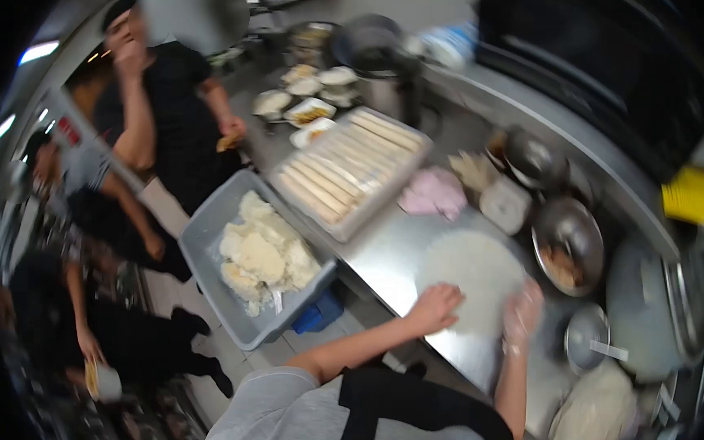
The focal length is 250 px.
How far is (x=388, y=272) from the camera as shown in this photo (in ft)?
1.798

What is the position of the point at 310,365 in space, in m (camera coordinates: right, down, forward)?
(-0.067, 0.223, 0.335)

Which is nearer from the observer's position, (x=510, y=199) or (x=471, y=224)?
(x=510, y=199)

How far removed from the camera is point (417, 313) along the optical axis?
452 millimetres

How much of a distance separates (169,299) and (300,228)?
4.971 ft

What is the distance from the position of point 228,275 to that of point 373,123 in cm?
69.8

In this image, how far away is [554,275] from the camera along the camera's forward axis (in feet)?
1.295

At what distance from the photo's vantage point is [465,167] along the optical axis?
2.051 ft

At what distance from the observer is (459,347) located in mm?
435

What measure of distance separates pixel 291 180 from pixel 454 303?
18.12 inches

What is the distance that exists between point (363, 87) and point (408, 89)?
0.454 ft

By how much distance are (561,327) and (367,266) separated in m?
0.497

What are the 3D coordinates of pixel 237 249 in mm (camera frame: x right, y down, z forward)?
(-390, 96, 779)

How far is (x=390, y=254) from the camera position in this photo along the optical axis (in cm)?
56.4

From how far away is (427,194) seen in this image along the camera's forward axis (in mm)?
611

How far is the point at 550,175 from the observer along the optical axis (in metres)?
0.409

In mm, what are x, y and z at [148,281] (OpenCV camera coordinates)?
(-1776, 497, 1581)

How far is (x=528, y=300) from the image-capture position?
369 mm

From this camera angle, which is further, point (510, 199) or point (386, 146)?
point (386, 146)

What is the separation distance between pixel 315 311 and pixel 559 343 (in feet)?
2.494
